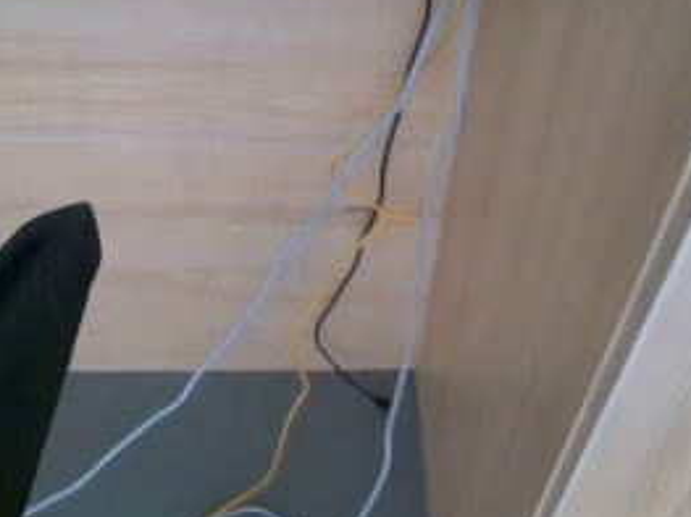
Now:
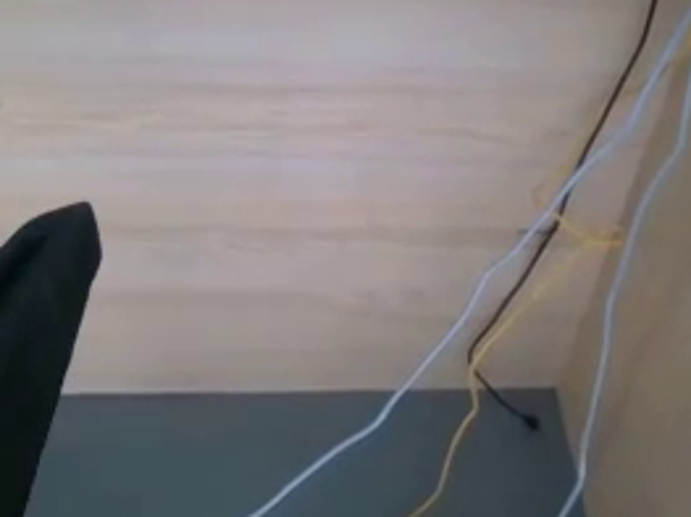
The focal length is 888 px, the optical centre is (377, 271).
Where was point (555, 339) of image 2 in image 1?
[401, 320]
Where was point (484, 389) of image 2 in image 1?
[329, 370]
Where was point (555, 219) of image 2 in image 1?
[374, 196]
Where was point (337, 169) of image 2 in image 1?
[148, 144]
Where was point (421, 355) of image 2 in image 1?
[270, 335]
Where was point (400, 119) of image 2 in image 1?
[201, 94]
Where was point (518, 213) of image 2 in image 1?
[340, 191]
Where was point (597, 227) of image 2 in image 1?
[421, 205]
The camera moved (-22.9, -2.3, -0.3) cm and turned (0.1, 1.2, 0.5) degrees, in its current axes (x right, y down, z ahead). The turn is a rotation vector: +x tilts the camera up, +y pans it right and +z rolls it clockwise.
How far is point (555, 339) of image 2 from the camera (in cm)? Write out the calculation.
In image 1: (401, 320)
Lens distortion: small
Without the rotation = (401, 320) rotated by (-0.1, -1.2, -0.5) degrees = (383, 321)
Shift in x = 383 − 555 = -172 px
Pixels from centre = 383 − 377 = 6 px
Depth = (focal length × move right − pixels from centre × move ahead) ÷ shift = (888 × (-22.9) − 6 × (-0.3)) ÷ (-172) = (-20335.2 − (-1.8)) ÷ (-172) = -20333.4 ÷ (-172) = 118.2 cm
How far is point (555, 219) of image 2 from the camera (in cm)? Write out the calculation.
In image 1: (374, 196)
Lens distortion: small
Without the rotation = (374, 196) rotated by (-0.1, -1.2, -0.5) degrees = (355, 198)
Shift in x = 355 − 555 = -200 px
Pixels from centre = 355 − 377 = -22 px
Depth = (focal length × move right − pixels from centre × move ahead) ÷ shift = (888 × (-22.9) − (-22) × (-0.3)) ÷ (-200) = (-20335.2 − 6.6) ÷ (-200) = -20341.8 ÷ (-200) = 101.7 cm
